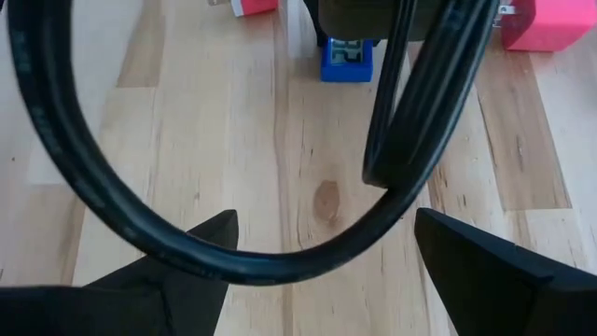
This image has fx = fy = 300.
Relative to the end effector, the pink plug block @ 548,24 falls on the right.
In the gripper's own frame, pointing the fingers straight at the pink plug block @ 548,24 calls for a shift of 6 inches right and 3 inches up.
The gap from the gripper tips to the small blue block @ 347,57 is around 6 inches.
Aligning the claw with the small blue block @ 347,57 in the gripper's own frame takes 1 inch right and 2 inches up.
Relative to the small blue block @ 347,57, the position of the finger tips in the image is lower.
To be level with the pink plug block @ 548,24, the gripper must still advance 5 inches.
